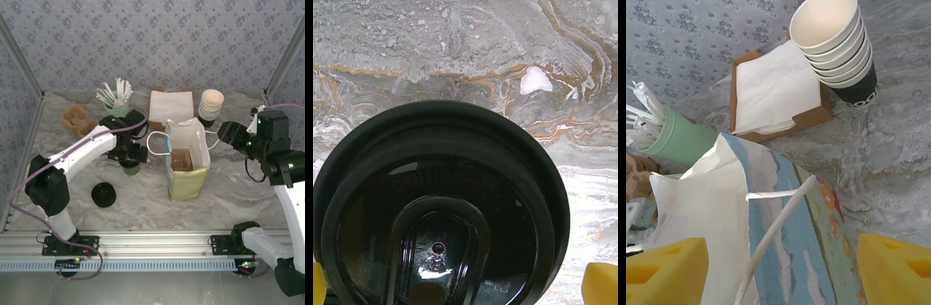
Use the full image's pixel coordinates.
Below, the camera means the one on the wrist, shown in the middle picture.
(1) Give me the depth of the takeout coffee at [439, 229]. I need it in cm. Round it. Reply in plain English.
Solution: 9 cm or so.
(2) Gripper aimed at the takeout coffee at [439, 229], within 3 cm?
Solution: yes
